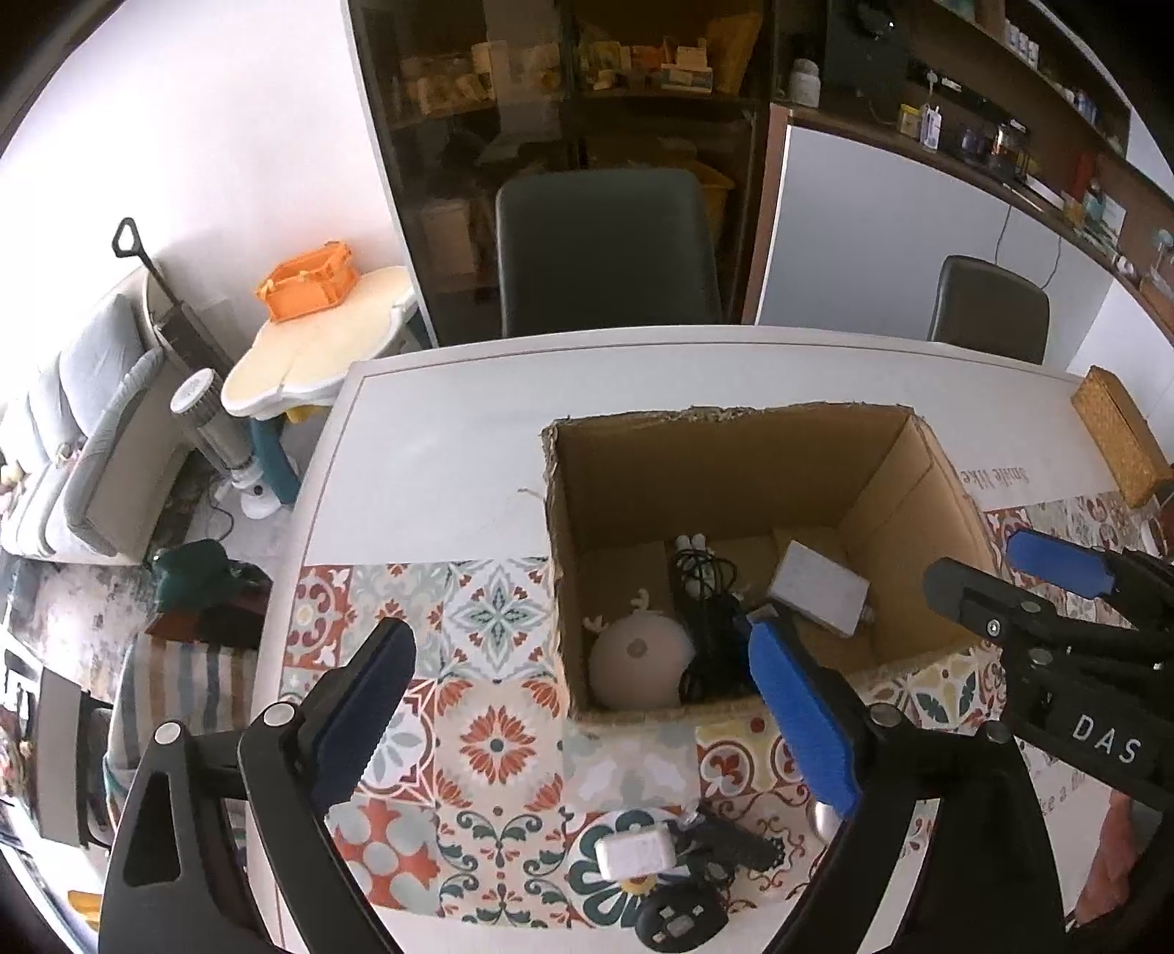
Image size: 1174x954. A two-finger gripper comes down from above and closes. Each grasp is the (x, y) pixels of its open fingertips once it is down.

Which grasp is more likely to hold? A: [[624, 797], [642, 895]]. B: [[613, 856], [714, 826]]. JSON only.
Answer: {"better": "A", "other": "finger_hits_object"}

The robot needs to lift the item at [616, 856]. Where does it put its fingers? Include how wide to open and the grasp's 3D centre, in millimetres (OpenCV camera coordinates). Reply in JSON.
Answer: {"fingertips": [[627, 812], [641, 881]], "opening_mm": 51, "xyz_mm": [32, 218, 219]}

